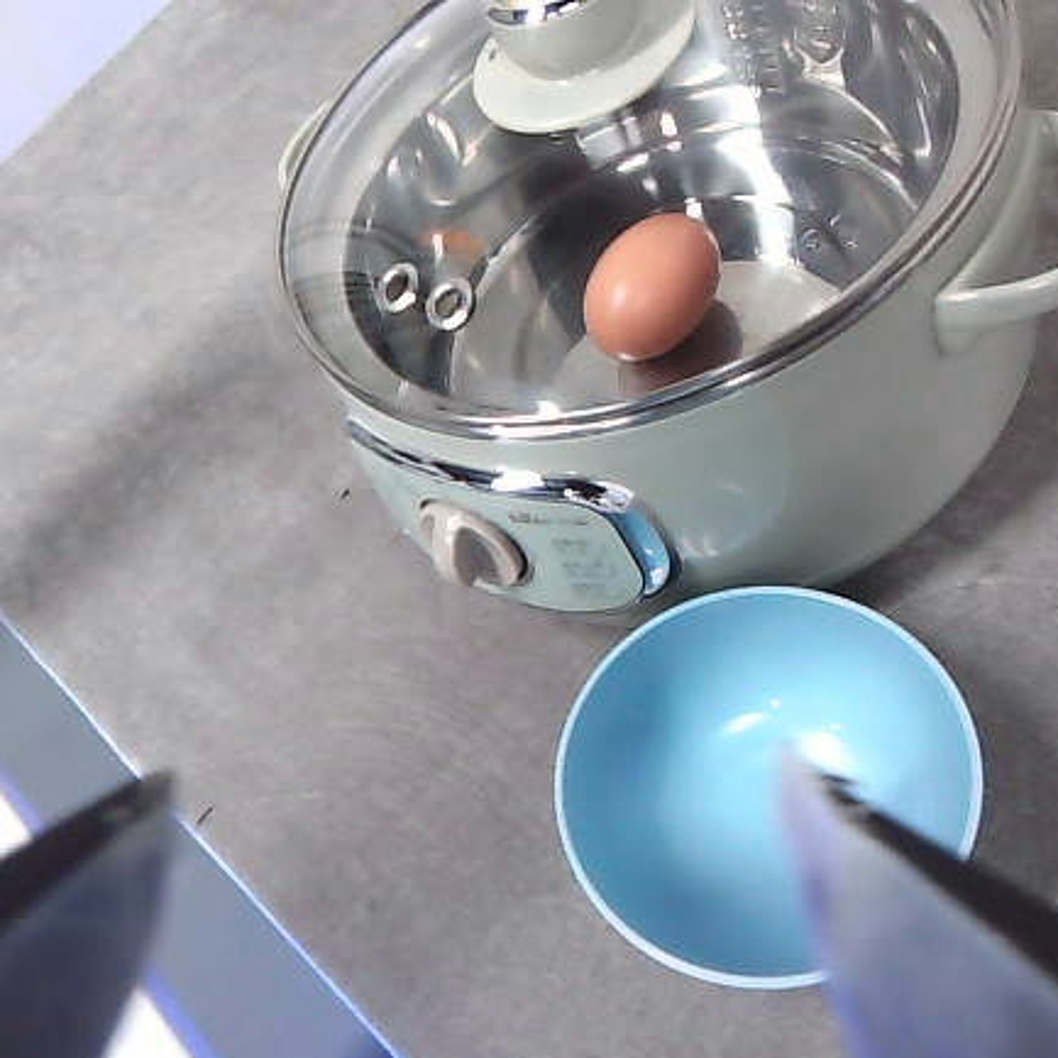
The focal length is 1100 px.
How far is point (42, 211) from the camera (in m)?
0.747
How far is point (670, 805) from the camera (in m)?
0.369
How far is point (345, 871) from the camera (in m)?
0.415
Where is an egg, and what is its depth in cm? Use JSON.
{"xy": [648, 287], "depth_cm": 38.7}
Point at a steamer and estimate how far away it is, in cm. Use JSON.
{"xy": [836, 465], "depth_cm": 32.1}
